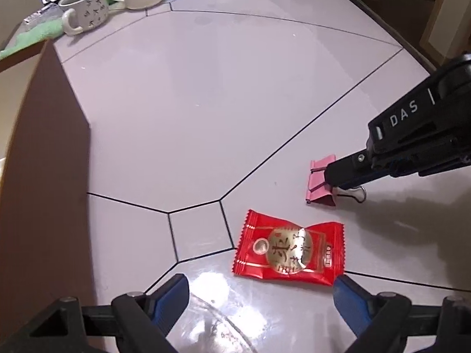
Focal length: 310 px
Q1. Width of the red snack packet at pixel (275, 248) greater than 3 in?
A1. no

Q2. real length of the red snack packet at pixel (275, 248)? Round it.
A2. 3 in

Q3. The red snack packet at pixel (275, 248) is how far from the camera? Round it.
A3. 9 in

